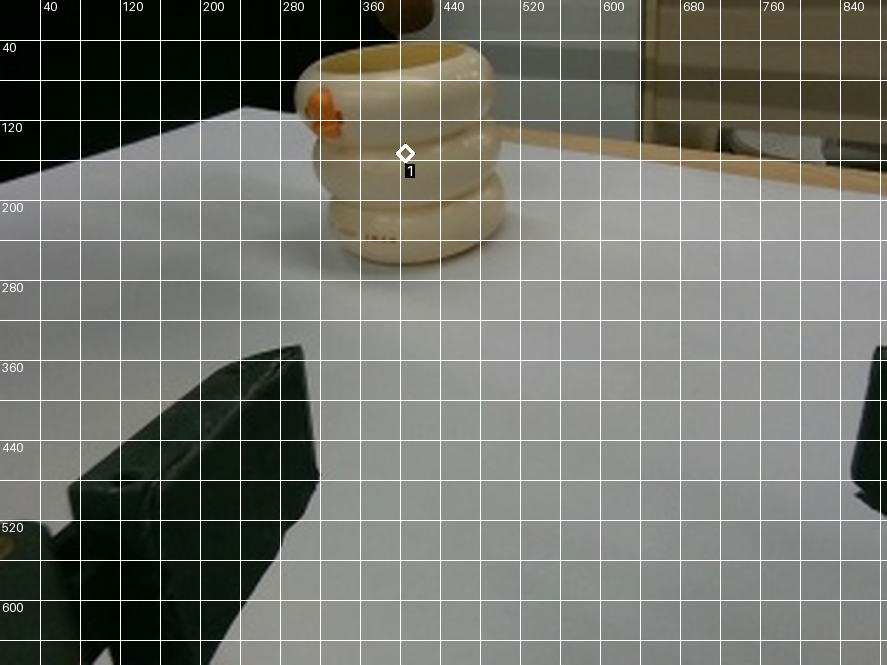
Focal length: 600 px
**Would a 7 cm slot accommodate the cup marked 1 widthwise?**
no

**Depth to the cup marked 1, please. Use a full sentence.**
The camera is separated from the cup marked 1 by 29.4 cm.

